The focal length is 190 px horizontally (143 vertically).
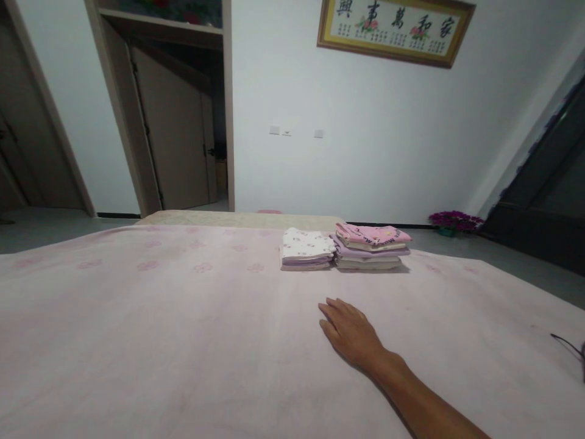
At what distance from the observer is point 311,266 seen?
22.55 inches

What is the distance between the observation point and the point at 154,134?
1.796m

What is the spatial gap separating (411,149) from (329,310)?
2.045 m

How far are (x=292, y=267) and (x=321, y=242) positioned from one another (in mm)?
137

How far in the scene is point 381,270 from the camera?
61.0 centimetres

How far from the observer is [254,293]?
0.474 meters

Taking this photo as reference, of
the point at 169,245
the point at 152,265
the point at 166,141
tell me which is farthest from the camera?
the point at 166,141

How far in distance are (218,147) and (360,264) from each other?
106.03 inches

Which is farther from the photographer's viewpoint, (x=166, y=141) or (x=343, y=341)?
(x=166, y=141)

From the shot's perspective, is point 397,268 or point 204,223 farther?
point 204,223

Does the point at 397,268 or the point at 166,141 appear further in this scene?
the point at 166,141

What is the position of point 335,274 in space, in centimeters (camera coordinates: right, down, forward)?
(13.0, 22.0, 57.4)

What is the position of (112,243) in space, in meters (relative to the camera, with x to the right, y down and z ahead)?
(-0.615, 0.109, 0.675)

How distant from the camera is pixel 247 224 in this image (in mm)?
917

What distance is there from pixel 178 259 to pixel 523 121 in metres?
2.687

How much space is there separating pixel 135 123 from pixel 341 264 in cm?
217.2

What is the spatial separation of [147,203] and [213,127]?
1399 mm

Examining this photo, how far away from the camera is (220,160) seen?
262.0 centimetres

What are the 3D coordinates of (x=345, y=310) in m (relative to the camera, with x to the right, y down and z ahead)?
(0.113, 0.255, 0.404)

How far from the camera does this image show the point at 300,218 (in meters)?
1.069

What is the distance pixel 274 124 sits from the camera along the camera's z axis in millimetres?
1582

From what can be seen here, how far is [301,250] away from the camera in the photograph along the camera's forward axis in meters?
0.575

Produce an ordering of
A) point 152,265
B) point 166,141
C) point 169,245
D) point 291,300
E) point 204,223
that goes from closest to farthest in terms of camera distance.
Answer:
1. point 291,300
2. point 152,265
3. point 169,245
4. point 204,223
5. point 166,141
